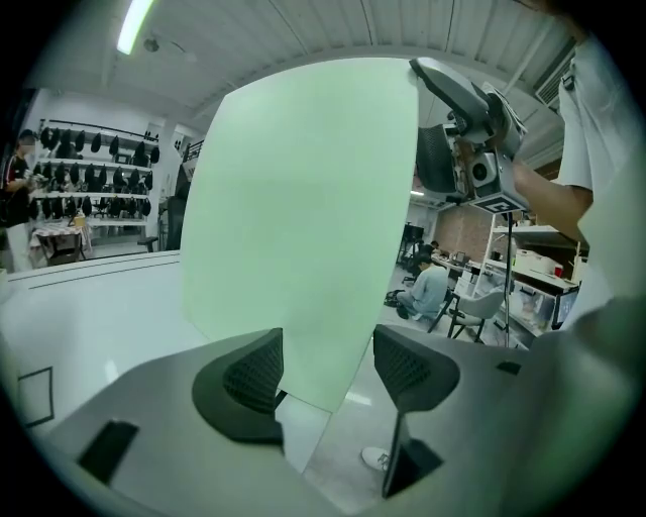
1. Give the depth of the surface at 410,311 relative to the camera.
Approximately 1917 mm
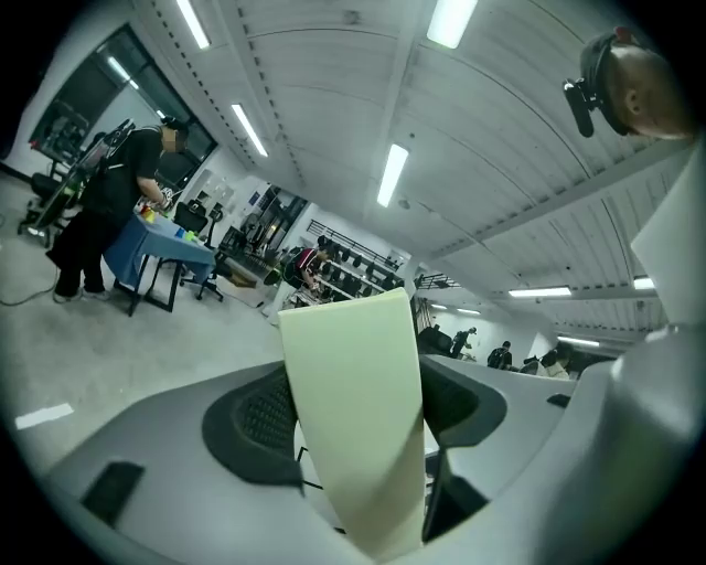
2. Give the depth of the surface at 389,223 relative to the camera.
Approximately 3696 mm
